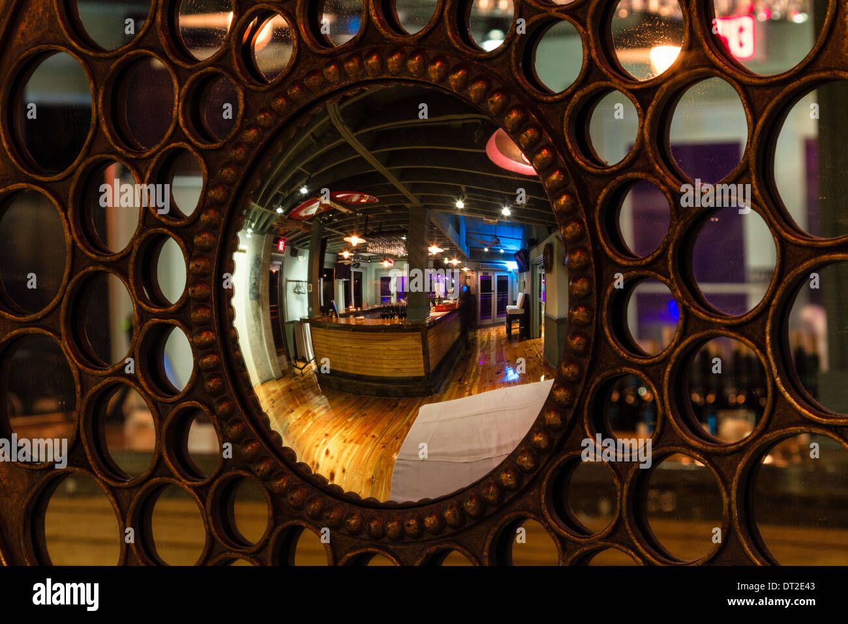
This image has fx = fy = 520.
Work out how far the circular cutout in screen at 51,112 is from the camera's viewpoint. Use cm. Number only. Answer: 30.1
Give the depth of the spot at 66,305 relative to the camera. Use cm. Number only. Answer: 28.5
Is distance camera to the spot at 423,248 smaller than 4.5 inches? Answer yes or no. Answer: No.
